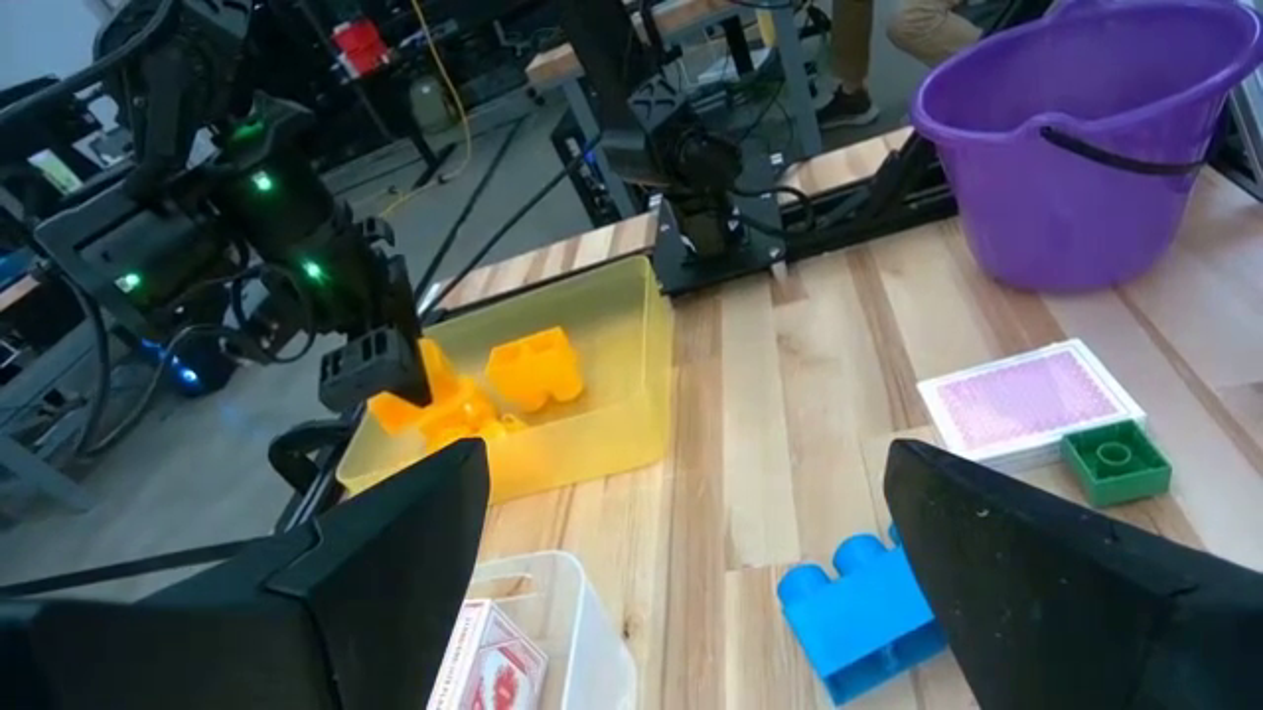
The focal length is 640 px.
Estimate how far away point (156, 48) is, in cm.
30.6
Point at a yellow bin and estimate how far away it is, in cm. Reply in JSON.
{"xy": [594, 436], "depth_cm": 43.1}
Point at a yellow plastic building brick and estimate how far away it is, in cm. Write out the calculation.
Pixel: (533, 365)
Opposite edges: (494, 386), (576, 359)
Size in pixels = √((576 − 494)² + (386 − 359)²) = 86 px
True size ≈ 7.1 cm
Depth = focal length × true size ÷ size in pixels = 640 × 7.1 ÷ 86 = 52.8 cm
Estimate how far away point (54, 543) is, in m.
2.688
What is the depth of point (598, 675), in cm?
29.9
